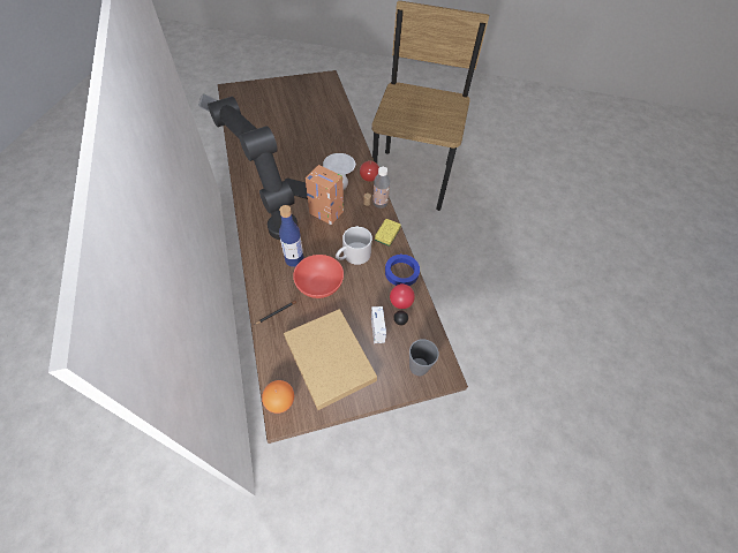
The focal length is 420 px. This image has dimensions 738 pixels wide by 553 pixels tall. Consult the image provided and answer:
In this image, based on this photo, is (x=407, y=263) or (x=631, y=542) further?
(x=631, y=542)

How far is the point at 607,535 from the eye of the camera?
1509 millimetres

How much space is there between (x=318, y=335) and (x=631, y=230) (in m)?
2.010

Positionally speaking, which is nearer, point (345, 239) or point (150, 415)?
point (150, 415)

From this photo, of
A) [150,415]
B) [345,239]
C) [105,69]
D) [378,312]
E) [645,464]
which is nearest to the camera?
[150,415]

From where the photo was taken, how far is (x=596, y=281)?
2127 mm

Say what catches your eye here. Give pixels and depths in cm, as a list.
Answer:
- bowl [339,163]: 160.1 cm
- cup [422,356]: 115.9 cm
- box [324,194]: 132.6 cm

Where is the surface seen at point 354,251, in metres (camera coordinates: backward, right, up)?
(-1.291, -0.044, 0.076)

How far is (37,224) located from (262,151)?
1.759 metres

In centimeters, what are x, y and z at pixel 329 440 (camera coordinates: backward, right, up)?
(-165.5, -15.6, -64.4)

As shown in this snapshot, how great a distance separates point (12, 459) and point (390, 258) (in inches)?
63.07

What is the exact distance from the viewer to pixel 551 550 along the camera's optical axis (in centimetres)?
147.8

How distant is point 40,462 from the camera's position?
1.574 m

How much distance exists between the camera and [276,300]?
126.1 centimetres

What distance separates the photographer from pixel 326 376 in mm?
1096

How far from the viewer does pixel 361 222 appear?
1.443 meters

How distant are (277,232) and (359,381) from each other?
56.5 cm

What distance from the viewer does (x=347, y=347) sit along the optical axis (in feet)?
3.751
